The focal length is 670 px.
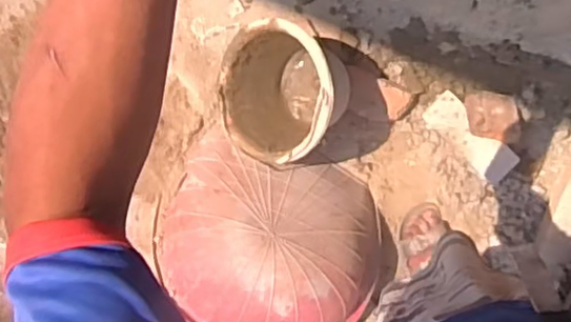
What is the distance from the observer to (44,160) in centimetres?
34.0

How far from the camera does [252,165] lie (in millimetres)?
1209

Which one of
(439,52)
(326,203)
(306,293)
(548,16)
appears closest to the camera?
(548,16)

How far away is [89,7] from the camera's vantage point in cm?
32.3

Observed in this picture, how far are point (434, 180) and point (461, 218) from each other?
0.303ft

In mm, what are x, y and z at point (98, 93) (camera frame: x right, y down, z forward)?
(-94, -34, 335)

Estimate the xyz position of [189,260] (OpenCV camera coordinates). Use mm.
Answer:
(-162, 168, 1120)

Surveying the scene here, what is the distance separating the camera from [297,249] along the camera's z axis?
3.644 ft

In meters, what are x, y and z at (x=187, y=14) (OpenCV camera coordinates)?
(-0.206, -0.308, 1.402)

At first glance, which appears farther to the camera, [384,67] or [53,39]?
[384,67]

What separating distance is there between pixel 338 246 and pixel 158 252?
324 millimetres

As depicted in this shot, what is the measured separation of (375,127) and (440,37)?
215 mm

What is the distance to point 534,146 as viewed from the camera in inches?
52.53

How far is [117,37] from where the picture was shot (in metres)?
0.328

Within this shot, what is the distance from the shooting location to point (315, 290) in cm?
110.1

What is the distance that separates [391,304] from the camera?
825 mm

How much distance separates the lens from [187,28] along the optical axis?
4.574 ft

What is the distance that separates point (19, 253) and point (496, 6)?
0.868m

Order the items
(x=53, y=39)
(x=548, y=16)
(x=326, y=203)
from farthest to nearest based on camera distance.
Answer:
(x=326, y=203), (x=548, y=16), (x=53, y=39)

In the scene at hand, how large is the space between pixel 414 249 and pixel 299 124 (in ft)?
1.117

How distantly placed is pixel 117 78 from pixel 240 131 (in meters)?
0.912

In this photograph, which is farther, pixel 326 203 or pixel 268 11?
pixel 268 11

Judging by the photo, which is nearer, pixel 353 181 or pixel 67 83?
pixel 67 83
